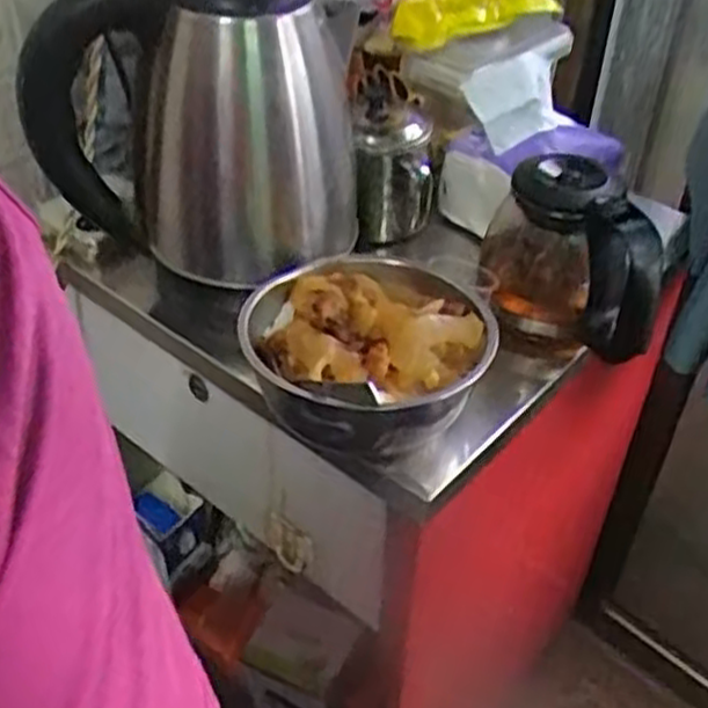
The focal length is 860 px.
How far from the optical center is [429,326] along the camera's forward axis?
1.784ft

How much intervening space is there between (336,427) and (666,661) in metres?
0.890

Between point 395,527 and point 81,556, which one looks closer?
point 81,556

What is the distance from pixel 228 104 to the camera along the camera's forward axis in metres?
0.565

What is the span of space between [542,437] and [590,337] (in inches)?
10.24

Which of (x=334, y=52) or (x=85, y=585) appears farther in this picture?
(x=334, y=52)

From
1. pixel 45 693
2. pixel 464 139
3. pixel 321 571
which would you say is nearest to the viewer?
pixel 45 693

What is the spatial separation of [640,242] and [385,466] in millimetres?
225

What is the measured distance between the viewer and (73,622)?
252mm

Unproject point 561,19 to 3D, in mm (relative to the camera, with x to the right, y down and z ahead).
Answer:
(201, -325, 822)

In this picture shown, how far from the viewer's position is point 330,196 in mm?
639

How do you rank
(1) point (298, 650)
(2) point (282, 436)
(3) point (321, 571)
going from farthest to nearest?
(1) point (298, 650) → (3) point (321, 571) → (2) point (282, 436)

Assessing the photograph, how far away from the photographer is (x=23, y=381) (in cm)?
22.8

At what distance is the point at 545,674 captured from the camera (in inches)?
48.58

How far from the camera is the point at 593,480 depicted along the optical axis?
99.8cm

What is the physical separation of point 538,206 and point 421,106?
0.224m

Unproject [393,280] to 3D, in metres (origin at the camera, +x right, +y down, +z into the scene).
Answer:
(0.028, -0.052, 0.609)

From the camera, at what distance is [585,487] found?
1006 millimetres

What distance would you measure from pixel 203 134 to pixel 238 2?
0.091 m

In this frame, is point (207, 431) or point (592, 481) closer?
point (207, 431)

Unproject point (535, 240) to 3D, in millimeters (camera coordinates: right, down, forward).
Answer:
(131, -82, 615)

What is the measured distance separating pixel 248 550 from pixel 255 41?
0.734 m

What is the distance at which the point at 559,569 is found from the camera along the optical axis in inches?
44.92
